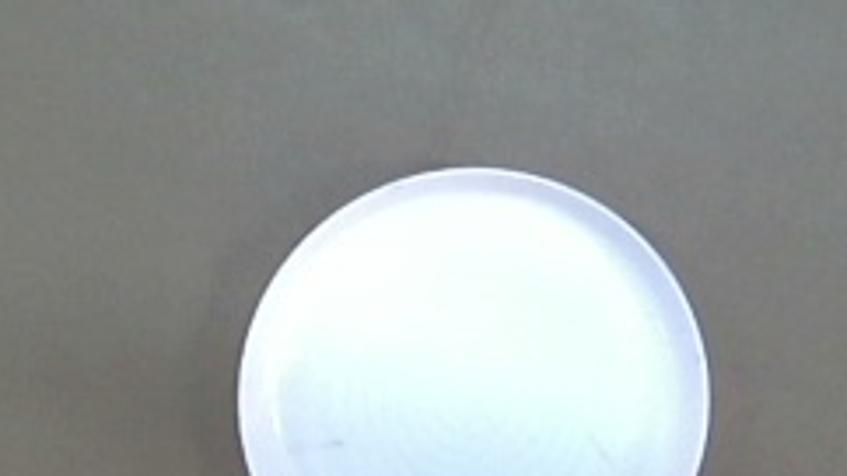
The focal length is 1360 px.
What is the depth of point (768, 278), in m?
0.540
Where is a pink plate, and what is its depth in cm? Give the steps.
Position in the image: (477, 400)
Edge pixels: (239, 400), (708, 400)
Size in pixels = 708 - 239 = 469 px
Actual size: about 18.6 cm
Distance from the camera = focal length * actual size / size in pixels = 1360 * 18.6 / 469 = 53.9 cm
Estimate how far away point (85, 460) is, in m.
0.559
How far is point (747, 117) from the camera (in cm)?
52.9
